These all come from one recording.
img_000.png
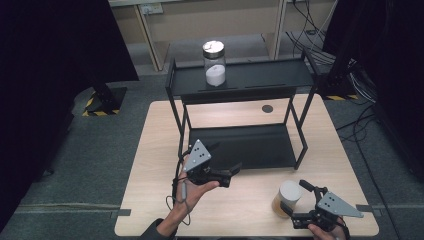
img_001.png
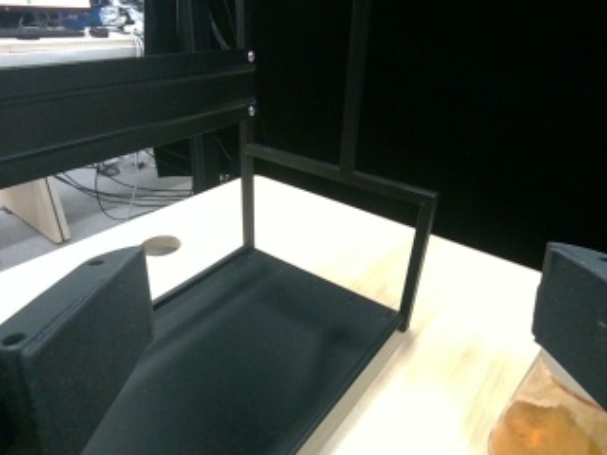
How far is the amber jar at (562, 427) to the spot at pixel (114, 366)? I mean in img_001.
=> 21.5 centimeters
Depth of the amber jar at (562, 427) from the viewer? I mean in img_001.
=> 19.8 centimeters
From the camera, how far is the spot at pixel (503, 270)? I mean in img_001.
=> 43.7 centimeters
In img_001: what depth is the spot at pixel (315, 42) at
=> 101.0 centimeters
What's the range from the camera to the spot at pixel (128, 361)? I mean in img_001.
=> 8.1 centimeters
